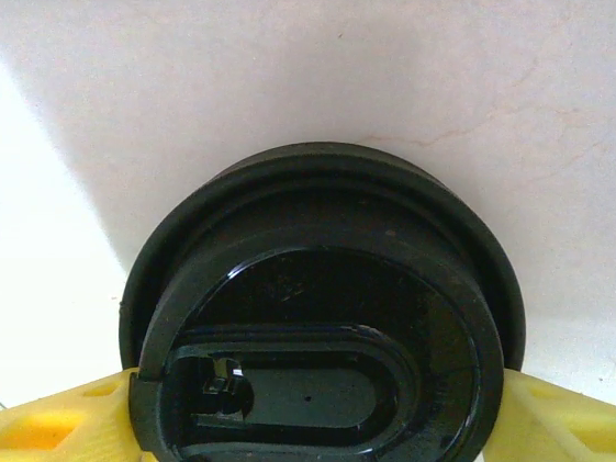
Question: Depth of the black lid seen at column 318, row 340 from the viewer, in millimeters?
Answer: Along the camera's viewing axis, the black lid seen at column 318, row 340 is 78 mm out.

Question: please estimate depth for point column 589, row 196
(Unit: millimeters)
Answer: The estimated depth of point column 589, row 196 from the camera is 97 mm.

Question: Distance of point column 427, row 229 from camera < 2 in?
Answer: No

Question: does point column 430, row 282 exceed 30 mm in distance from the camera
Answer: Yes

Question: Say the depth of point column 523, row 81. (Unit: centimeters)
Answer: The z-distance from the camera to point column 523, row 81 is 9.1 cm.

